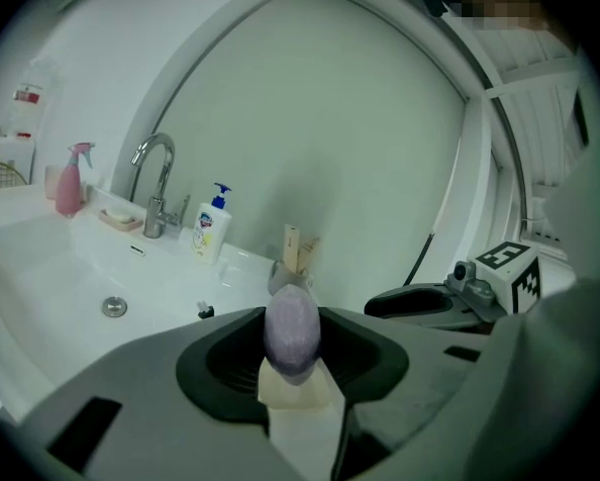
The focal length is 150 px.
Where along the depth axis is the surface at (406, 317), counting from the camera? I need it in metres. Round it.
0.12
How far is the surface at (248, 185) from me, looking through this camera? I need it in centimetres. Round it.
52
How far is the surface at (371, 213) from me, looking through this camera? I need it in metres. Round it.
0.69
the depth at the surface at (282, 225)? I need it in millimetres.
594
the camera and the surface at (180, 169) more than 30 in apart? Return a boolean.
False
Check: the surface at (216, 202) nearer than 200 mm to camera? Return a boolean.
False
